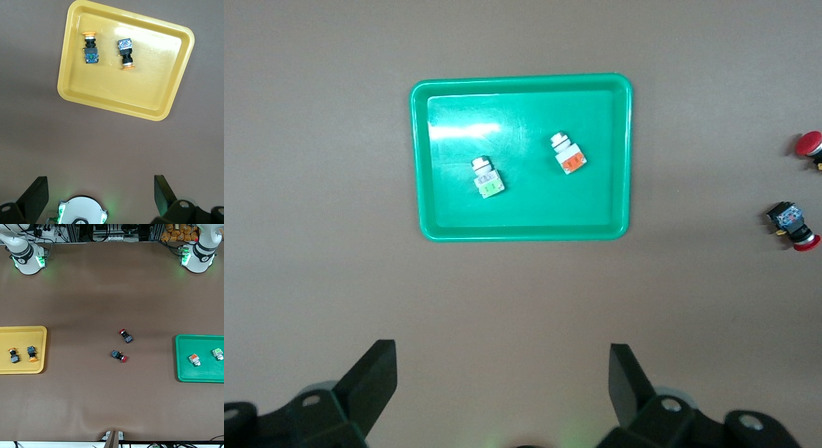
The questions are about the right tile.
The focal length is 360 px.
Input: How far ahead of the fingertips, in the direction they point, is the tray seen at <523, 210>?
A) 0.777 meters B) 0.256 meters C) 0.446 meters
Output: C
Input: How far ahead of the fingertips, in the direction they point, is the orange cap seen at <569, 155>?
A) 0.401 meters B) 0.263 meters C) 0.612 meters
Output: A
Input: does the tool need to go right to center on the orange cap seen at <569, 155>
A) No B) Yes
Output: B
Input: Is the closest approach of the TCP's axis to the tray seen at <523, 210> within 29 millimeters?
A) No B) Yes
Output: A
